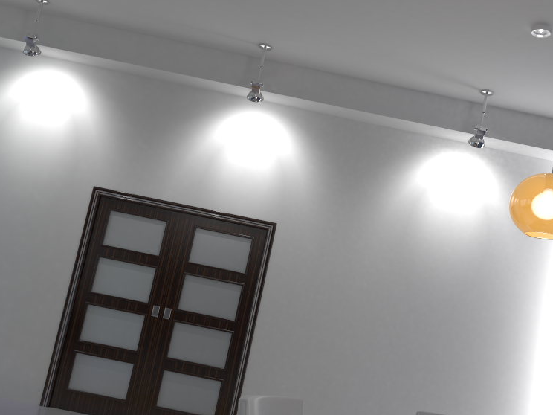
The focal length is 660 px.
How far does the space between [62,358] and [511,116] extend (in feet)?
15.4

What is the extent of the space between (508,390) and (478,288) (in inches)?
38.3

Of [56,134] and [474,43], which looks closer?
[474,43]

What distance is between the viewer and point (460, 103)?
6.09 m

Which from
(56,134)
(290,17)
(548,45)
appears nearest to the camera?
(548,45)

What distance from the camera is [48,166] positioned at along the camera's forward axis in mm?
6397

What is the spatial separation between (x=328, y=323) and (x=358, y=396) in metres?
0.72

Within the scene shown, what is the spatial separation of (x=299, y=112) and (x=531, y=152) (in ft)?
7.40

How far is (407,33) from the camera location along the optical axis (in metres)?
5.03

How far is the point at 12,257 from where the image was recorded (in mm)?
6262

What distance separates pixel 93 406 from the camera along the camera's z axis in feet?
19.8

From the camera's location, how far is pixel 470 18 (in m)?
4.59

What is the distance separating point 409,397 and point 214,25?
374 cm

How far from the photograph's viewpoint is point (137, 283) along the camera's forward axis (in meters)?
6.23

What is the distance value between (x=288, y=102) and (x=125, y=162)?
1648 mm

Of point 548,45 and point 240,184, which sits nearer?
point 548,45

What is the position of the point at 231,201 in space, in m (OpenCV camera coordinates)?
(-0.42, -0.05, 6.30)

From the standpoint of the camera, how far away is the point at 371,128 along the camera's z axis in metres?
6.38

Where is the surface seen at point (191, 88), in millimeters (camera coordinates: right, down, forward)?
(-816, -1141, 6487)

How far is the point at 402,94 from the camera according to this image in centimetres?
611

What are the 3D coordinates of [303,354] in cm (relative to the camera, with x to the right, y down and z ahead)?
(25, 136, 605)

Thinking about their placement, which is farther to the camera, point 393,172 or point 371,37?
point 393,172

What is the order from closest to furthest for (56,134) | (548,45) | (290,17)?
(548,45) < (290,17) < (56,134)
